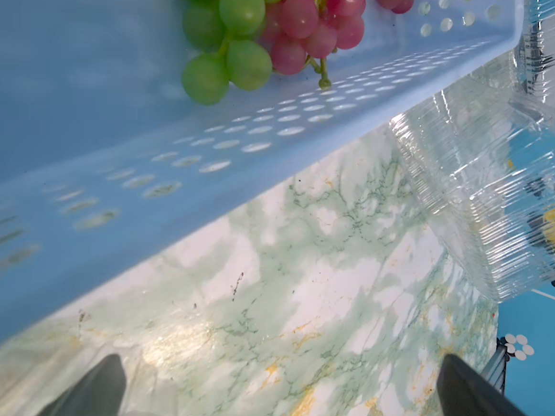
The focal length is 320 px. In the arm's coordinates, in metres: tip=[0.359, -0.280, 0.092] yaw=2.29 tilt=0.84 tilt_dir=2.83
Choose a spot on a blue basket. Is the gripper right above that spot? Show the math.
Blue basket: pixel (13, 154)
Where the gripper would land: (161, 297)
Error right in the picture: about -0.051 m
Error up in the picture: about 0.062 m
Picture right, in the arm's axes = (cos(yaw), sin(yaw)) = (cos(2.29), sin(2.29)) = (-0.659, 0.752)
Picture up, in the arm's axes = (-sin(yaw), cos(yaw)) = (-0.752, -0.659)
Move = error right * picture right + error up * picture up = -0.051 * (-0.659, 0.752) + 0.062 * (-0.752, -0.659) = (-0.013, -0.079) m
Target = tip + move = (0.359, -0.280) + (-0.013, -0.079) = (0.346, -0.359) m
Distance to move = sqrt((-0.013)^2 + (-0.079)^2) = 0.080 m
Lined up (within 0.02 m)? 0.080 >= 0.02, so no
